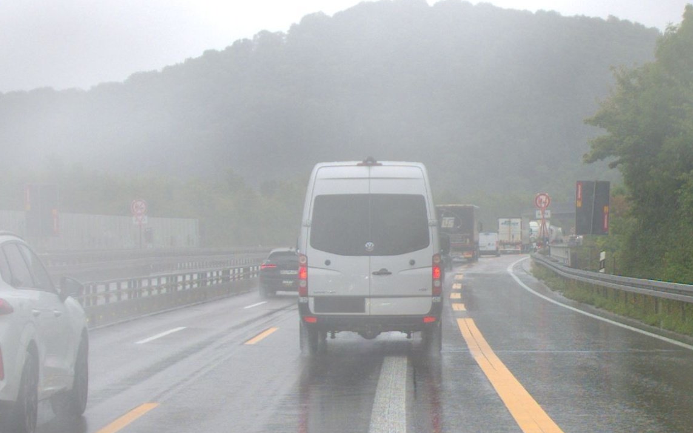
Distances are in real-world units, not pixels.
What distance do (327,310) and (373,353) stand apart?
834 millimetres

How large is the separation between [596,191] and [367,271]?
49.9 metres

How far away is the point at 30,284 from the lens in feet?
46.5

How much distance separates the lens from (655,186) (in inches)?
3143

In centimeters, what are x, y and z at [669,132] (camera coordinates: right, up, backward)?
(1160, 299, -7472)

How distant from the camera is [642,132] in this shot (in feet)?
246

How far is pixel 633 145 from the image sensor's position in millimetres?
76481

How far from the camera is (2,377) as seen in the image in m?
14.1

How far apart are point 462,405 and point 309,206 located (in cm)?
329

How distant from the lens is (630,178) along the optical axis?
250ft

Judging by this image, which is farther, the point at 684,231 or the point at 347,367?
the point at 684,231

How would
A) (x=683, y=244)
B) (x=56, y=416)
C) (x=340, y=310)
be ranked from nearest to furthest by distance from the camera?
(x=56, y=416), (x=340, y=310), (x=683, y=244)

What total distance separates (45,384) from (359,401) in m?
12.6

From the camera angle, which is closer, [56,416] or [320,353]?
[56,416]

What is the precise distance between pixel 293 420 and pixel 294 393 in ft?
1.23

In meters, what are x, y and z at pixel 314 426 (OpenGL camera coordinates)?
(-0.42, -2.76, -27.47)

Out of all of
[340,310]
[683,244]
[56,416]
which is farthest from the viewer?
[683,244]

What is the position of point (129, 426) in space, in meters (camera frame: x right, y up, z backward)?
(-1.77, -1.70, -16.94)

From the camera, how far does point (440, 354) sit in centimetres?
2713

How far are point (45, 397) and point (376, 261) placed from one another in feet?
41.1

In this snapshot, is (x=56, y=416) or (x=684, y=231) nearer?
(x=56, y=416)

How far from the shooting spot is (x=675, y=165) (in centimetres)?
7429

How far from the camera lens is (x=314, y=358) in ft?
89.4
